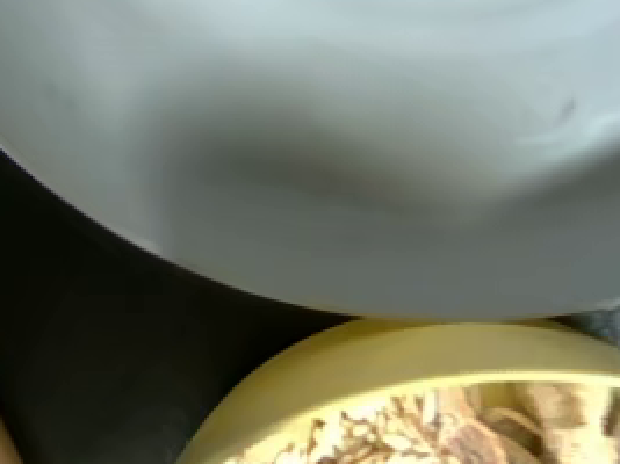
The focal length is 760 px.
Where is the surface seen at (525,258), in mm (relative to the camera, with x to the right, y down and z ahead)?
(35, 5, 136)

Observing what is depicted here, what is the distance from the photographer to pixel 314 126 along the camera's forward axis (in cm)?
12.7

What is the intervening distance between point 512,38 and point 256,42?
3.9cm

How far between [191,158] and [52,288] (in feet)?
0.13

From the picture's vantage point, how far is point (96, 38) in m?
0.12

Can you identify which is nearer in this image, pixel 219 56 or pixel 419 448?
pixel 219 56

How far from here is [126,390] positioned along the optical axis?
0.473 ft

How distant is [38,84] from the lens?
0.386 ft

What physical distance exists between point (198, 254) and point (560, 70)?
62 millimetres

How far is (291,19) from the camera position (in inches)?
4.86

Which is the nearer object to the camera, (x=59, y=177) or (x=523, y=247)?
(x=59, y=177)

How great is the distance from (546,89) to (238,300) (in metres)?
0.06

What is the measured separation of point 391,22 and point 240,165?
1.25 inches

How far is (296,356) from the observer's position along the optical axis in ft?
0.44

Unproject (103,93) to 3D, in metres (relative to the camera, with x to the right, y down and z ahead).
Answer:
(-0.034, -0.023, 0.121)

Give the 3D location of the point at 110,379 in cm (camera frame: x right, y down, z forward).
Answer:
(-3.9, 2.9, 14.3)

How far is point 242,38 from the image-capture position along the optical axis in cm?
12.4

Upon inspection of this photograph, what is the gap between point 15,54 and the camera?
117mm

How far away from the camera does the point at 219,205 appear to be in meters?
0.12

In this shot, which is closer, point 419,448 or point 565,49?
point 565,49

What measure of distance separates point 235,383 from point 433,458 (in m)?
0.04
